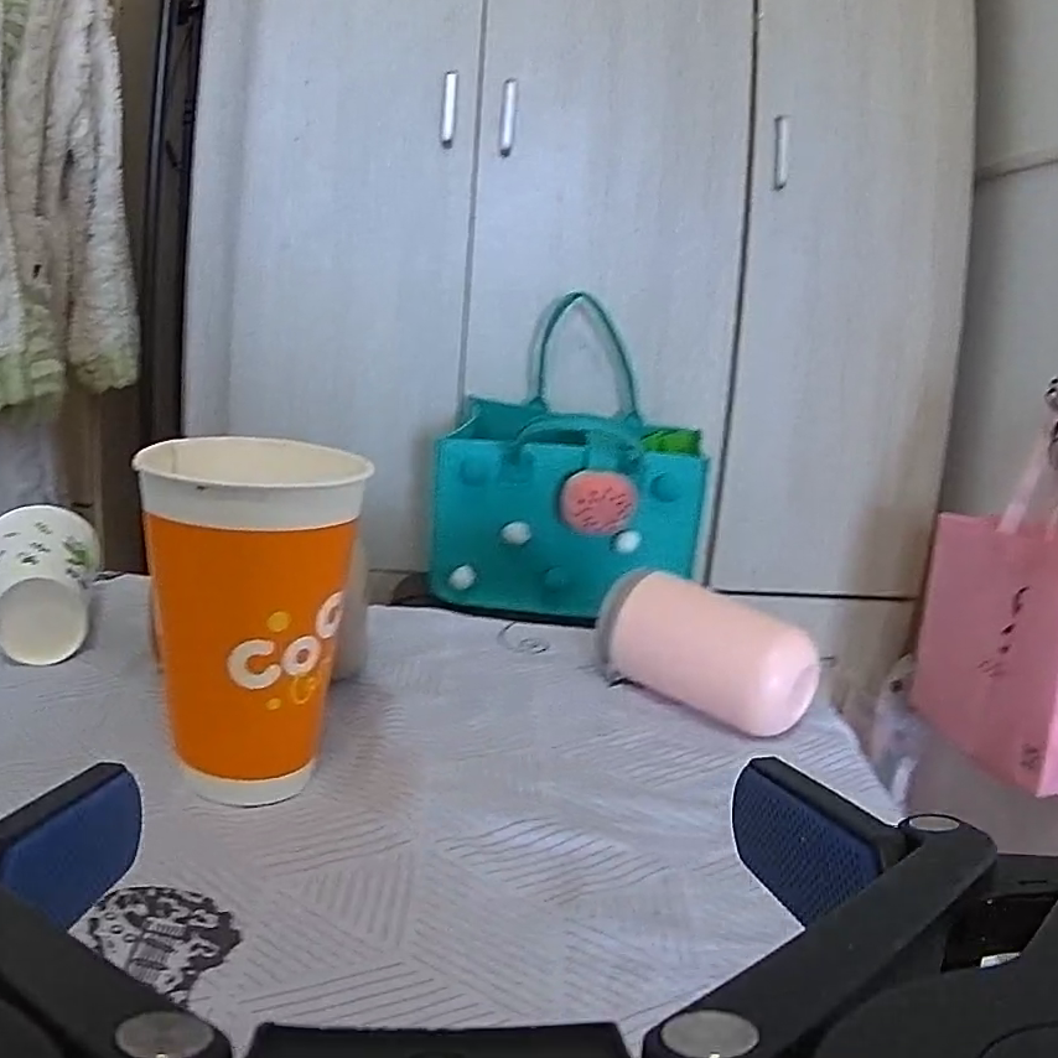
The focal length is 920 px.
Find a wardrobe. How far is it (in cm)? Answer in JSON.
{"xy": [618, 19], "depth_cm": 99.3}
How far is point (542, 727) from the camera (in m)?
0.438
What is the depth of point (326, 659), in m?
0.354
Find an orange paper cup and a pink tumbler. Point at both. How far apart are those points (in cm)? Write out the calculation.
Orange paper cup: at (253, 522), depth ≈ 31.0 cm
Pink tumbler: at (667, 634), depth ≈ 46.1 cm
Difference across the image ≈ 18.8 cm
Depth difference = 46.1 - 31.0 = 15.1 cm
Straight-line distance = sqrt(difference across the image^2 + depth difference^2) = sqrt(18.8^2 + 15.1^2) = 24.1 cm
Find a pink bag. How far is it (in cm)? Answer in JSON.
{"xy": [1011, 679], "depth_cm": 84.0}
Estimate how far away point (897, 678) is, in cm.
118.0
